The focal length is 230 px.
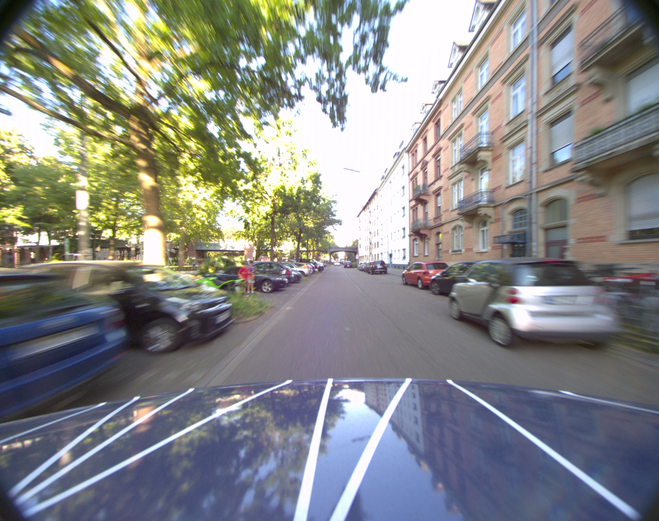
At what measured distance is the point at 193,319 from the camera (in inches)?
160

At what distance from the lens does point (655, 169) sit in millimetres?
7146

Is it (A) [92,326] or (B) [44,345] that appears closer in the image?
(B) [44,345]

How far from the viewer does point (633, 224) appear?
783 cm

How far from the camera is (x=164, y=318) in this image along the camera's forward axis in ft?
11.9

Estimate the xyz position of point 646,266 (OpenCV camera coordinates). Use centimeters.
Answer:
(1003, 12, 735)

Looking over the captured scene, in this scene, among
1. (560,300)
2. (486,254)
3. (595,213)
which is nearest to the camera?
(560,300)

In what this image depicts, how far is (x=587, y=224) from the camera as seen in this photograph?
909cm

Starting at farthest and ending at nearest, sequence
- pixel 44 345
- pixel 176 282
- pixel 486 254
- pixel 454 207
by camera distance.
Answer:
pixel 454 207
pixel 486 254
pixel 176 282
pixel 44 345

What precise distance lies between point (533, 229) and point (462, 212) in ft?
17.2

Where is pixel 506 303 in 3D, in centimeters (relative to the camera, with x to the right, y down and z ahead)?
(298, 68, 392)

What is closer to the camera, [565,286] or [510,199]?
[565,286]

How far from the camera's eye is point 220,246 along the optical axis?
62.1 metres

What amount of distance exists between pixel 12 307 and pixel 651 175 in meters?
14.3

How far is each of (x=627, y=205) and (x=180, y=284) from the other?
14.0m

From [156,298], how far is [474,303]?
601 cm

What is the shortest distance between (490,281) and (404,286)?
10178 millimetres

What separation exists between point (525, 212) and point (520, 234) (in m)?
1.20

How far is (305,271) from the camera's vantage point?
2068 cm

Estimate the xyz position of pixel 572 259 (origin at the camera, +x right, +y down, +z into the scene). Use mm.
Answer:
(10113, -157, 9682)

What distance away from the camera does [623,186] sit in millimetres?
7985

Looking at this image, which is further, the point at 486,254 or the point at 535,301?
the point at 486,254

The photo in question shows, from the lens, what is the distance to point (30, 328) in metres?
1.94
